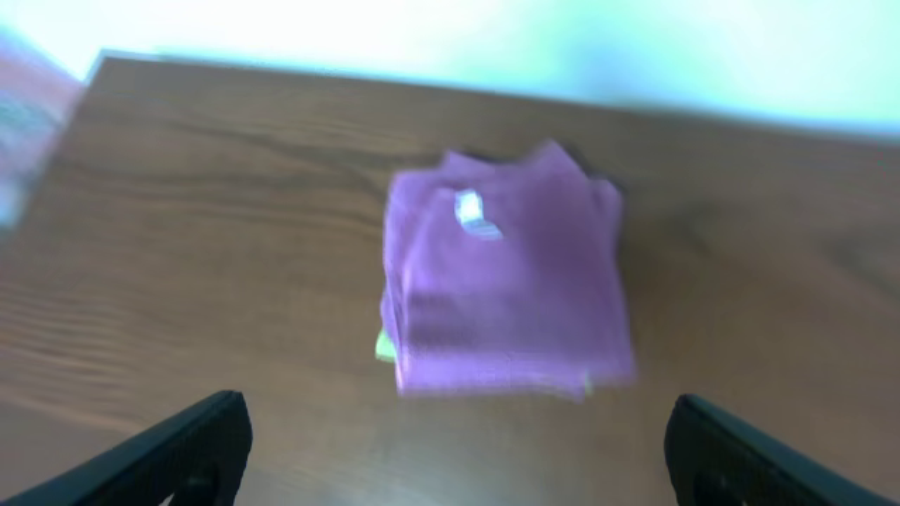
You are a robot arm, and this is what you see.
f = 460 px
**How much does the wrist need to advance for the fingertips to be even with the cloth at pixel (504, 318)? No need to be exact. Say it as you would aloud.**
One hundred sixty-nine millimetres.

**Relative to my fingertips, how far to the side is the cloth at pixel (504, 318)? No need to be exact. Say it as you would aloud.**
Right thirty-two millimetres.

